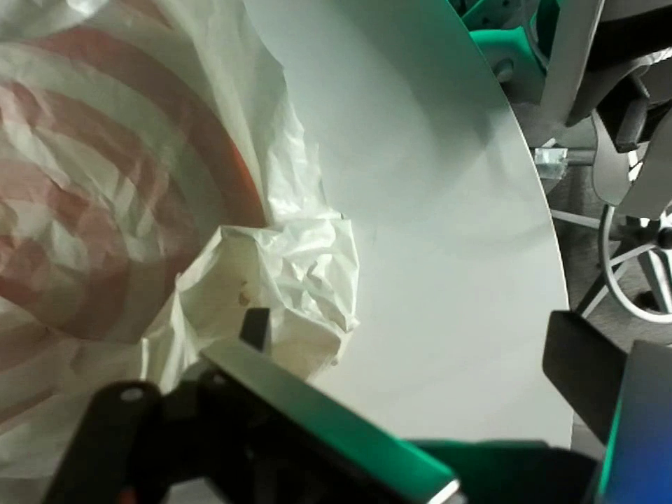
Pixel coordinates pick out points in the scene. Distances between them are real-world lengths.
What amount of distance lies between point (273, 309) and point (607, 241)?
147.2 centimetres

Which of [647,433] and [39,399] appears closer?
[647,433]

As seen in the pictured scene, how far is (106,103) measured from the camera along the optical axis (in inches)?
11.61

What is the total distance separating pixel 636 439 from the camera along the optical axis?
0.296ft

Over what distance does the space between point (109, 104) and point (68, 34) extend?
0.043 meters

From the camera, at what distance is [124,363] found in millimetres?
270

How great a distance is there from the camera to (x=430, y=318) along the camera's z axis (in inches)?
15.01

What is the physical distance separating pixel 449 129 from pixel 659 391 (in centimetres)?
29.3

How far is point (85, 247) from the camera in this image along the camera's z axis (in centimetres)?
30.0

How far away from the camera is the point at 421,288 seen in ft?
1.238

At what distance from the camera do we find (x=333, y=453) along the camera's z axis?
8.2cm

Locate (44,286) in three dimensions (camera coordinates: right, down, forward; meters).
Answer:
(-0.171, 0.020, 0.294)

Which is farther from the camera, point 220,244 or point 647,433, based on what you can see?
point 220,244

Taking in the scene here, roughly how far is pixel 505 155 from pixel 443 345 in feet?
0.487

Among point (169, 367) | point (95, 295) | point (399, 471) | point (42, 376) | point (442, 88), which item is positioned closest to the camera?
point (399, 471)

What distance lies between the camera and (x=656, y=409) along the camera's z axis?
0.099 metres

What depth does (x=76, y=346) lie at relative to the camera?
28.7 cm

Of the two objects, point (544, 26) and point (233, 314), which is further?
point (544, 26)

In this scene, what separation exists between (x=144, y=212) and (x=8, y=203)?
74mm

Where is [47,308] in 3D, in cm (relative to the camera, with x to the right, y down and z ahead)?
(-16.9, 3.3, 29.4)

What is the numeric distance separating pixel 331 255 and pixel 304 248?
0.075 feet

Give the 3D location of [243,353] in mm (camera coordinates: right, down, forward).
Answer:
(-21, 23, 115)

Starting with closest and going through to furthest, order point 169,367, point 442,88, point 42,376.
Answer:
point 169,367 → point 42,376 → point 442,88
